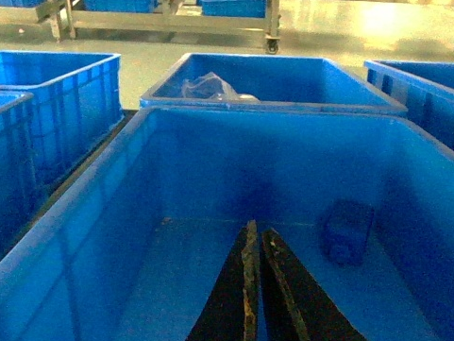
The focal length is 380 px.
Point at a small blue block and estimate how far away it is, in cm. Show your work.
Location: (346, 227)
Edges: (324, 227), (367, 238)
Size in the image = √((367 − 324)² + (238 − 227)²) = 44 px
Real size ≈ 4.8 cm
Depth = focal length × real size / size in the image = 380 × 4.8 / 44 = 41.5 cm
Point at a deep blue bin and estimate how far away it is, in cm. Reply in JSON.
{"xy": [449, 99], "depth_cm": 54.4}
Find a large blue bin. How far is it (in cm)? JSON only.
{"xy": [75, 318], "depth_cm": 24.8}
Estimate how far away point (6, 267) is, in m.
0.187
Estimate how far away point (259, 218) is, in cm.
51.5
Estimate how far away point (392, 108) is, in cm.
48.7
